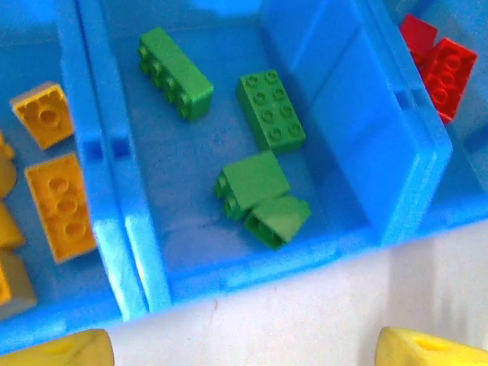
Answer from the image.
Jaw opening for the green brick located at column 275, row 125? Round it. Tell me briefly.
roughly 4 cm
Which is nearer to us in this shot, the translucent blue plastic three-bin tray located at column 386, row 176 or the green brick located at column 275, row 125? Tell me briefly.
Looks like the translucent blue plastic three-bin tray.
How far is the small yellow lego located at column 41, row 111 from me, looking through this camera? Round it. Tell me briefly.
The depth is 24 cm.
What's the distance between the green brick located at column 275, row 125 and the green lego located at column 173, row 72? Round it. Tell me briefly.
They're about 8 cm apart.
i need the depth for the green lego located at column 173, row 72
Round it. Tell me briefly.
Somewhere near 25 cm.
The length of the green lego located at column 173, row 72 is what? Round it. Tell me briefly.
About 7 cm.
